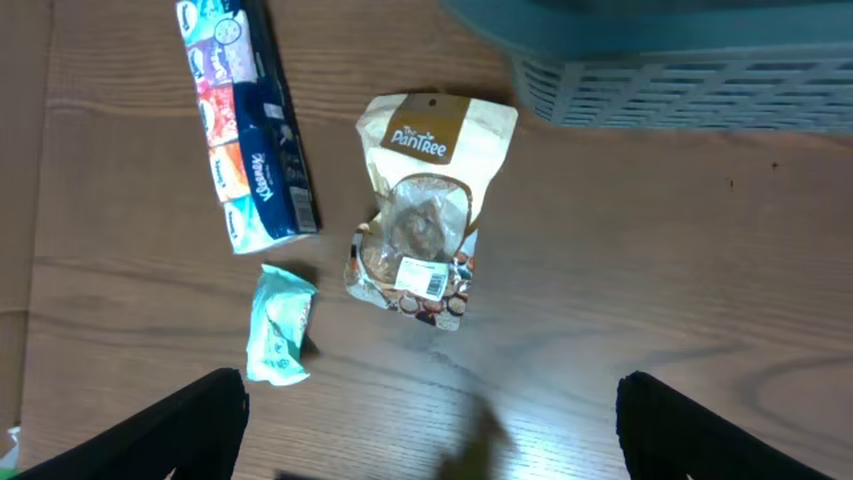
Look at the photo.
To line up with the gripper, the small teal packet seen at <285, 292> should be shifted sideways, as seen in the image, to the right.
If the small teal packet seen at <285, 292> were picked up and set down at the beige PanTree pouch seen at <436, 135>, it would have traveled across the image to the right.
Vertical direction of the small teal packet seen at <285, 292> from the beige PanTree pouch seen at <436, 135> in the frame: down
